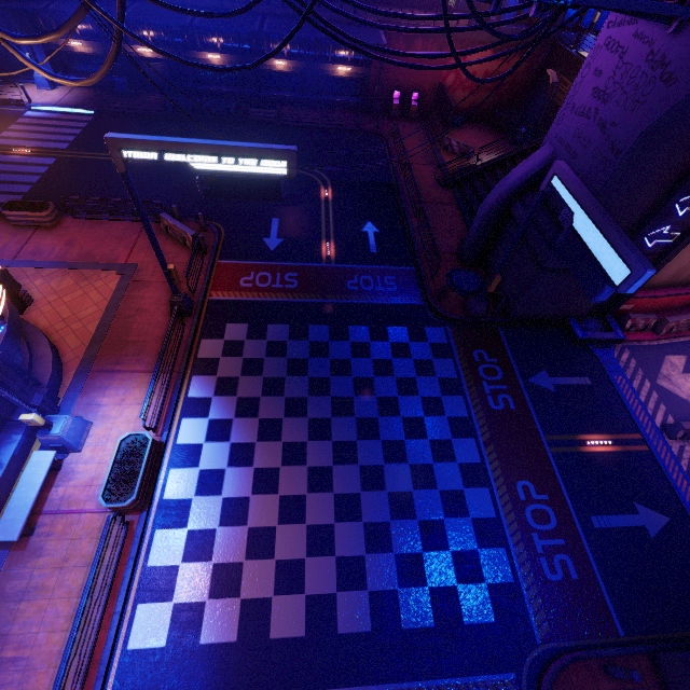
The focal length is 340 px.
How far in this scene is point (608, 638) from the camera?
9.99 metres

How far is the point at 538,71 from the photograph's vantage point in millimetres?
28453

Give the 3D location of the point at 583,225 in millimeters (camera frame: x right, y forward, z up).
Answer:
(7030, 10156, 3507)

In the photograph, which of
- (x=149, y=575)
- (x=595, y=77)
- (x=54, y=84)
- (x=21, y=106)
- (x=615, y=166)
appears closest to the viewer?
(x=149, y=575)

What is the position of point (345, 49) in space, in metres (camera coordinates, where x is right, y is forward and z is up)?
(0.04, 26.92, 23.09)

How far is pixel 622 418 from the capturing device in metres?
14.4

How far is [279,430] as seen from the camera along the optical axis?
41.9 feet

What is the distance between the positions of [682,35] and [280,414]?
16.6 meters

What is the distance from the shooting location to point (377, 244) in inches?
778

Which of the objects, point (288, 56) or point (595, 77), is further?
point (288, 56)

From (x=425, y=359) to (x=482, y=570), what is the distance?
25.8 feet

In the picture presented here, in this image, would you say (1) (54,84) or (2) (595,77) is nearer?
(2) (595,77)

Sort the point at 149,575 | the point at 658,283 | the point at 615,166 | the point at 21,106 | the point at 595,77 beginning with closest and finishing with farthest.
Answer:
the point at 149,575
the point at 615,166
the point at 595,77
the point at 658,283
the point at 21,106

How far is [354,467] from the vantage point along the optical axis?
40.1 feet

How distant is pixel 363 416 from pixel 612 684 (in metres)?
9.94

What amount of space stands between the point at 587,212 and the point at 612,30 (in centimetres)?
726

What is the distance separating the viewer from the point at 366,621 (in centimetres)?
973

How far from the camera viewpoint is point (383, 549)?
35.5ft

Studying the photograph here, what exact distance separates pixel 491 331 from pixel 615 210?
6489 mm

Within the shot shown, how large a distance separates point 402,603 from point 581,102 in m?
18.3

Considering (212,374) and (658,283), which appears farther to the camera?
(658,283)

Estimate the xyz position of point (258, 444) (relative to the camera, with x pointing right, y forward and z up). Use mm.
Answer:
(-3117, 12391, -3582)

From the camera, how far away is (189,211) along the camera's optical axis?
1995 centimetres
